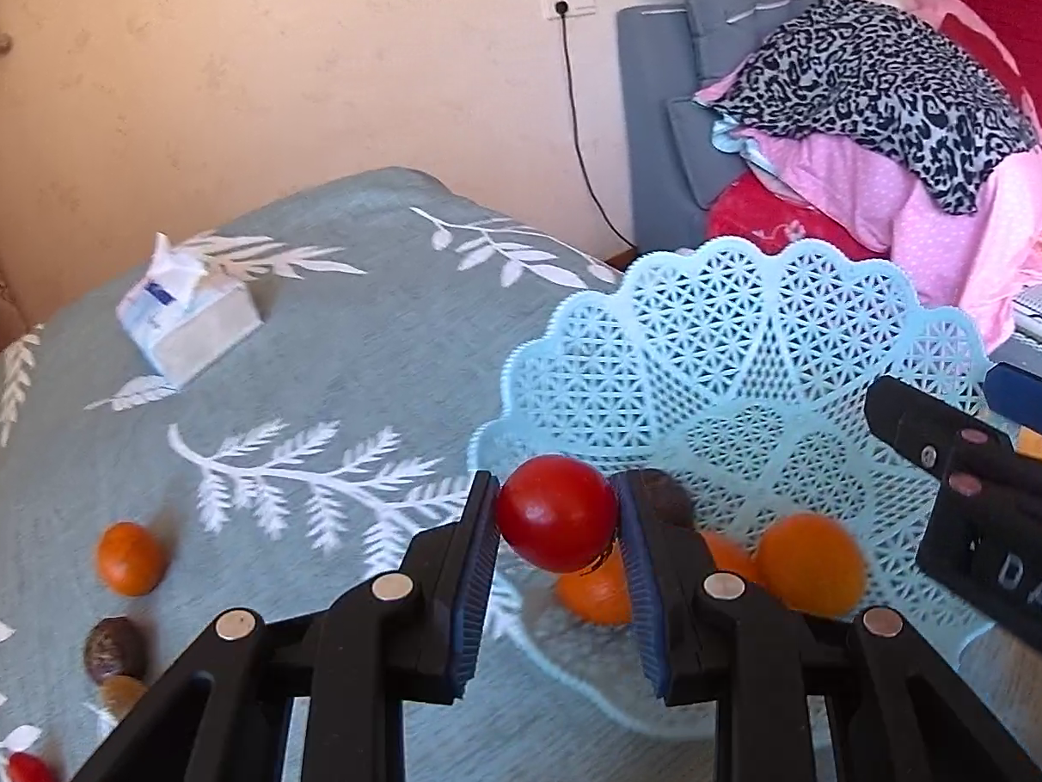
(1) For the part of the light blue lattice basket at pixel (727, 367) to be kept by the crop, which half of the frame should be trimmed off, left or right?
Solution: left
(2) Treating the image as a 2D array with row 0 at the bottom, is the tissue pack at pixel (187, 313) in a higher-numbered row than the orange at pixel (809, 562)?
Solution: yes
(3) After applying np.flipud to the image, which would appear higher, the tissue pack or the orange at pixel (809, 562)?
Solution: the orange
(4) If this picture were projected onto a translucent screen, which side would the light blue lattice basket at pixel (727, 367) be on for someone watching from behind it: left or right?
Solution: left
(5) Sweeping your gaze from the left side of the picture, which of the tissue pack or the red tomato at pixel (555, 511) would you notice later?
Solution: the red tomato
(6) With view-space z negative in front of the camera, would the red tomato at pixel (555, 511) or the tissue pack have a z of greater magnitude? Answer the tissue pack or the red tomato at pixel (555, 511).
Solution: the tissue pack
